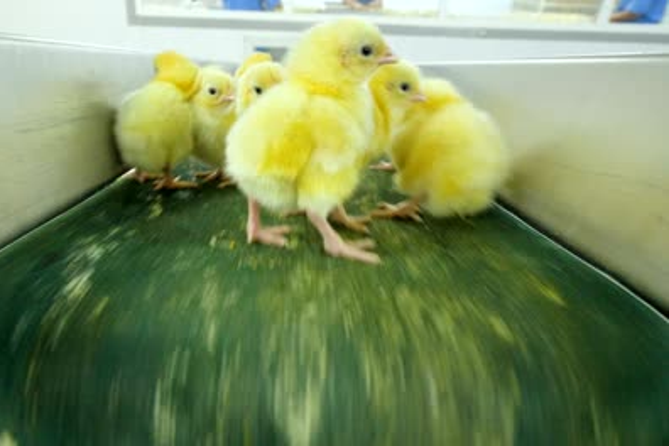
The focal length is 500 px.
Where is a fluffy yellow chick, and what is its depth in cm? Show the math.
Pixel: (311, 134)
Opposite edges: (276, 245), (347, 19)
Span in pixels = √((347 − 276)² + (245 − 19)²) = 237 px
True span ≈ 10.0 cm
Distance from the camera = focal length × true span ÷ span in pixels = 500 × 10.0 ÷ 237 = 21.1 cm
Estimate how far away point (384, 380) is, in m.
0.149
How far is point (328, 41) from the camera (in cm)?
21.5
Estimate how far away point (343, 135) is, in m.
0.207
